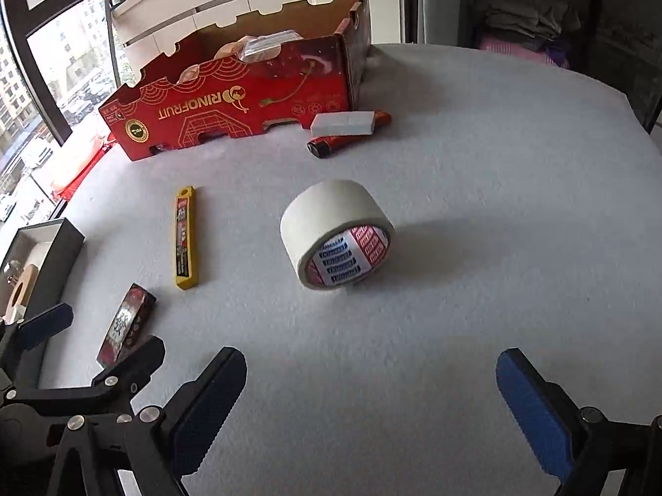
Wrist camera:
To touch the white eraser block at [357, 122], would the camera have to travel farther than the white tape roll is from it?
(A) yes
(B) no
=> A
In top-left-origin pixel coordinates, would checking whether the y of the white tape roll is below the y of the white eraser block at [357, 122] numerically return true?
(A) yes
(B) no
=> B
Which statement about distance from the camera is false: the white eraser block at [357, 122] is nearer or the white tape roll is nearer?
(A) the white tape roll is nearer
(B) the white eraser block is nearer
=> B
